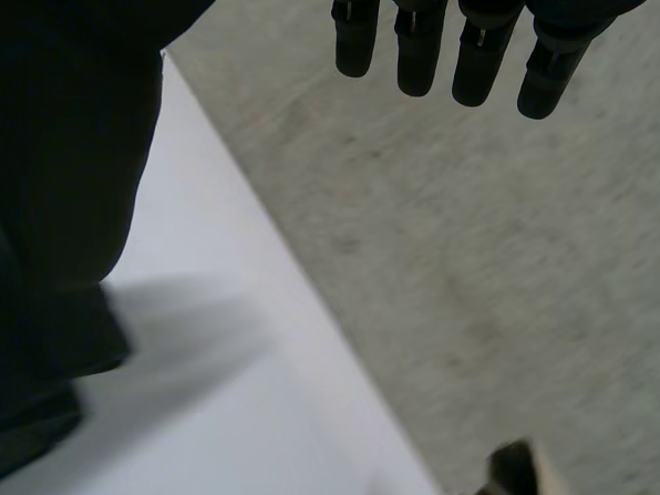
<question>Which one is closer to the lens, pixel [316, 456] or pixel [357, 255], in this image?</question>
<answer>pixel [316, 456]</answer>
<question>Which is the more distant of pixel [194, 246] and pixel [557, 224]?</question>
<answer>pixel [557, 224]</answer>
<question>Need depth of pixel [436, 476] from the camera.</question>
<answer>approx. 557 mm</answer>
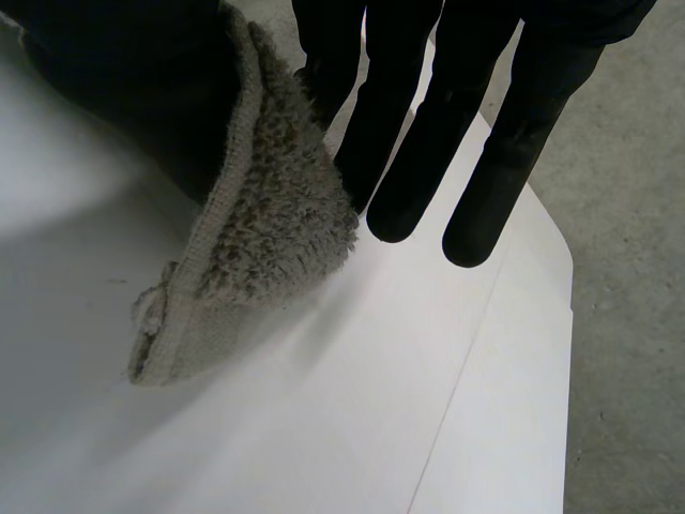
<question>Which one is closer to the lens, pixel [673, 186] or pixel [141, 168], in this image?</question>
<answer>pixel [141, 168]</answer>
<question>Which is the more distant of pixel [634, 360] and pixel [51, 223]?</question>
<answer>pixel [634, 360]</answer>
<question>Need depth of pixel [94, 223] from the camera.</question>
<answer>approx. 158 mm</answer>
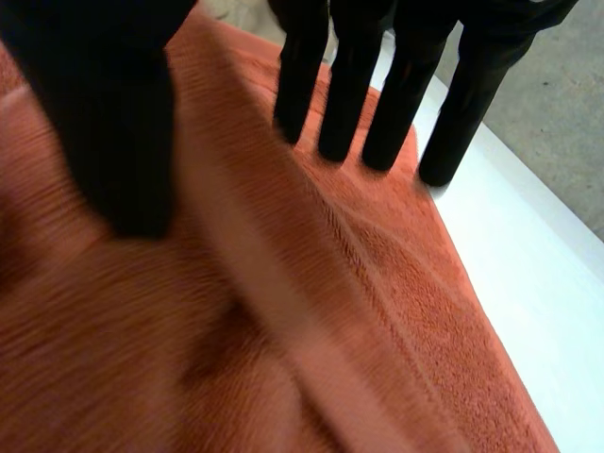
<question>Which one is closer to the lens, pixel [502, 227] or pixel [537, 286], in this image?</question>
<answer>pixel [537, 286]</answer>
<question>Which is the more distant of pixel [562, 411] and pixel [539, 200]?</question>
<answer>pixel [539, 200]</answer>
<question>Need depth of pixel [553, 377] from the camera.</question>
<answer>approx. 210 mm</answer>
